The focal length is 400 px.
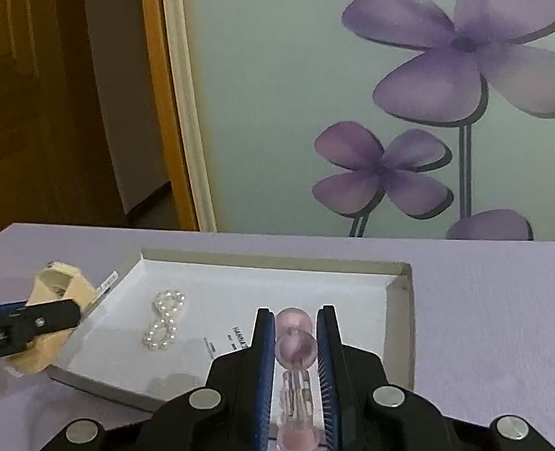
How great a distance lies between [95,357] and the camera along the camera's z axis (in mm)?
319

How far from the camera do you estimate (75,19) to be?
154.8 centimetres

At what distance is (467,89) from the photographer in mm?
635

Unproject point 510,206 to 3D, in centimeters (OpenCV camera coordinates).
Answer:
(46.5, -3.6, 71.0)

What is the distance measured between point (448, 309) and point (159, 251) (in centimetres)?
30.4

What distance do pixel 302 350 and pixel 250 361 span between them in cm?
3.5

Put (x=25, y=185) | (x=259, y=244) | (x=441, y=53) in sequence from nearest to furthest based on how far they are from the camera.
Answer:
(x=259, y=244)
(x=441, y=53)
(x=25, y=185)

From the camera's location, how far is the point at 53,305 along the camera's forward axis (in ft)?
0.713

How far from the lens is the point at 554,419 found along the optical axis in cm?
20.4

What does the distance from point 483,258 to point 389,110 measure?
0.392 m

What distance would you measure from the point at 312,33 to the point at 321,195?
1.050 feet

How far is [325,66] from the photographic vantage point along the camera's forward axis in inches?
27.11

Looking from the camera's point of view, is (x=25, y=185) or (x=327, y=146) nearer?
(x=327, y=146)

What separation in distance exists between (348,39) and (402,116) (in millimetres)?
171

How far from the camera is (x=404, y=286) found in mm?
357

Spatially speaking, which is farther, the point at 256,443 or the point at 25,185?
the point at 25,185

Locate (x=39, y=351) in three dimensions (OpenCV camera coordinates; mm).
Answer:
(-148, 78, 209)

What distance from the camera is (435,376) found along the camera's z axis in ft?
0.874

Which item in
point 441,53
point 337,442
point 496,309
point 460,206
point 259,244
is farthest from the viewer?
point 460,206

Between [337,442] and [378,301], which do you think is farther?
[378,301]

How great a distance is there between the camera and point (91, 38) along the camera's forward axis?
1741mm

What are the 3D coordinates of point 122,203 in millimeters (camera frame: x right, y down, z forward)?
(-850, -117, 2096)
